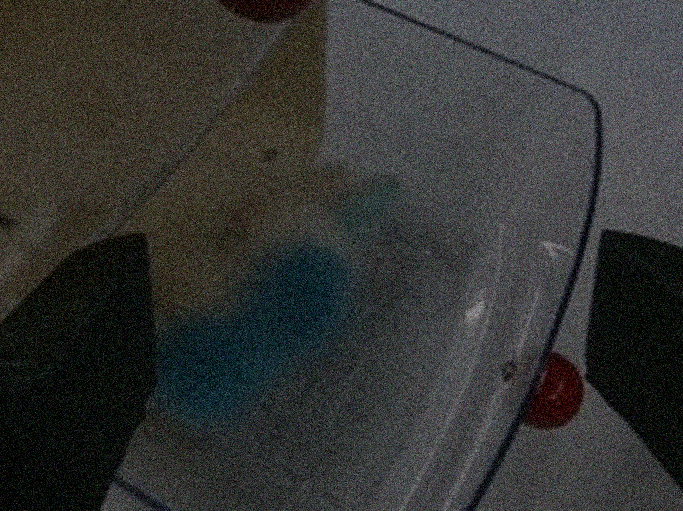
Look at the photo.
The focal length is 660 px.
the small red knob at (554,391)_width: 1.1 cm.
